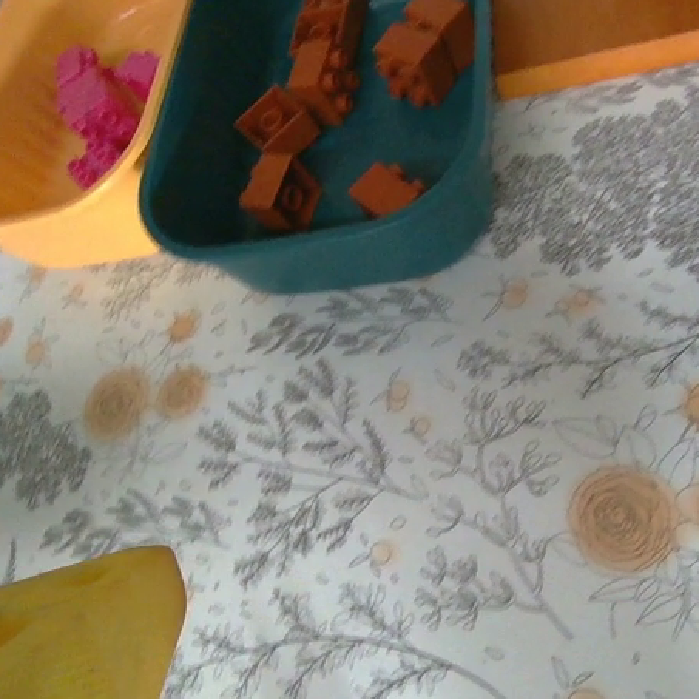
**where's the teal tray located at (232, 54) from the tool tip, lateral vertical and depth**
4.6 in left, then 3.0 in up, then 12.1 in forward

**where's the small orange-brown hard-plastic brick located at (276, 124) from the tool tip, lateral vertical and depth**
3.5 in left, then 1.6 in up, then 10.9 in forward

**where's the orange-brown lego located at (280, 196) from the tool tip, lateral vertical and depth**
3.1 in left, then 0.4 in up, then 9.2 in forward

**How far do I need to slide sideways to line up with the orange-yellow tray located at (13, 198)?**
10.5 in left

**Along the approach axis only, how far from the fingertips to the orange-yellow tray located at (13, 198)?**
12.2 in

